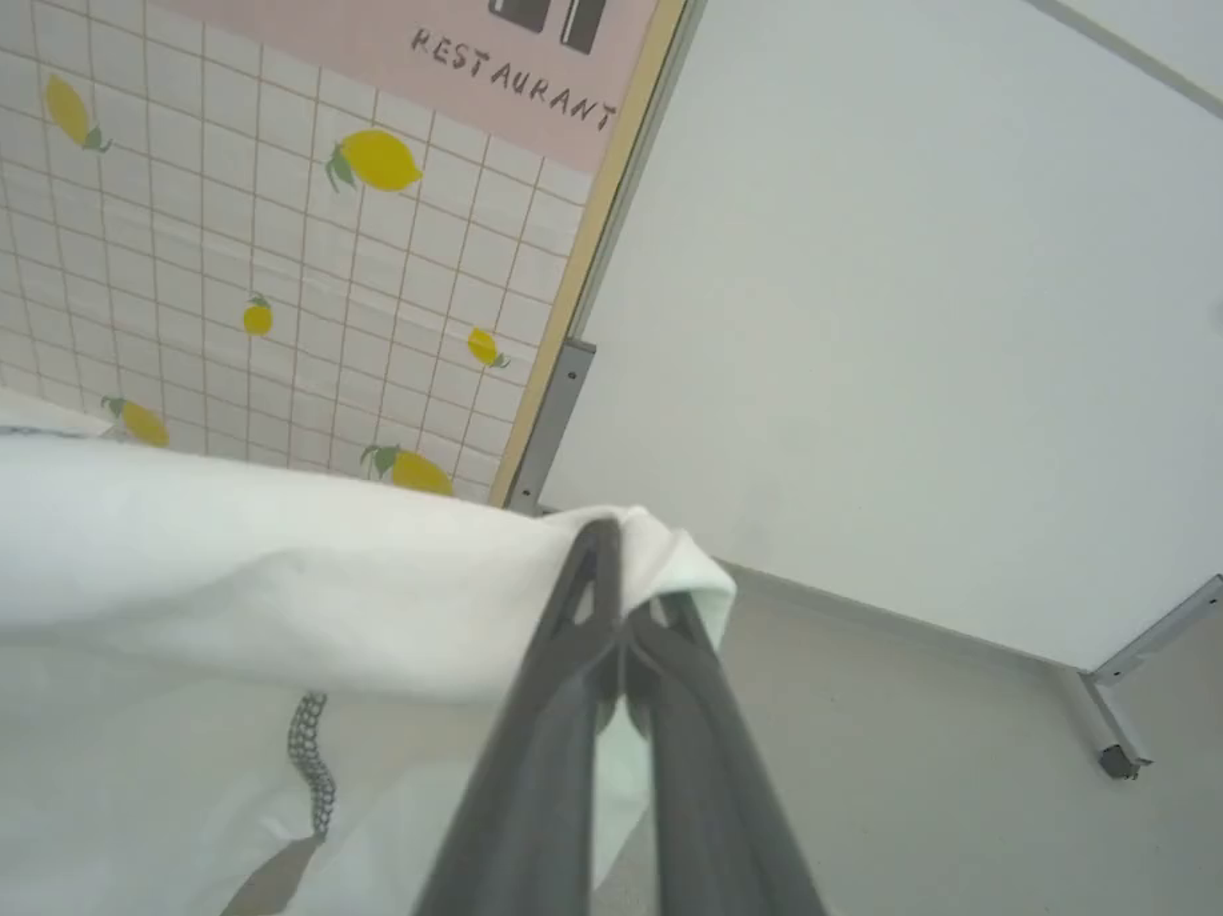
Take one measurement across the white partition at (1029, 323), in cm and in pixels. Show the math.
Physical size ≈ 86.3 cm
Edge pixels: (933, 623), (1116, 56)
Size in pixels = √((1116 − 933)² + (623 − 56)²) = 596 px
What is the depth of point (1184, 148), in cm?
69.6
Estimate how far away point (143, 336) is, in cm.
71.3
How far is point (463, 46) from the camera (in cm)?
53.1
